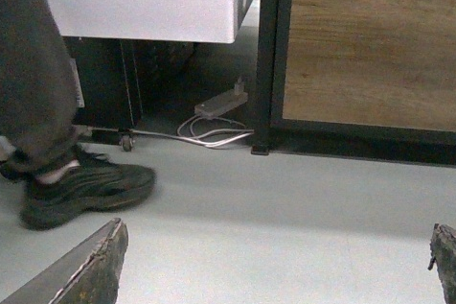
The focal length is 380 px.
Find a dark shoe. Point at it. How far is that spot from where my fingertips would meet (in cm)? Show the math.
Where the fingertips would meet: at (278, 233), depth: about 10.2 cm
Dark shoe: at (99, 185), depth: about 85.8 cm
Ahead = object depth - fingertip depth = 85.8 - 10.2 = 75.6 cm
Right of the fingertips: about -33.7 cm
Down from the fingertips: about 5.1 cm
Straight-line distance = sqrt(ahead^2 + right^2 + down^2) = sqrt(75.6^2 + (-33.7)^2 + 5.1^2) = 82.9 cm
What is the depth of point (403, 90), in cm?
89.4
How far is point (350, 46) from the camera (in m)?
0.857
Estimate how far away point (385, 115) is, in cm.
92.8
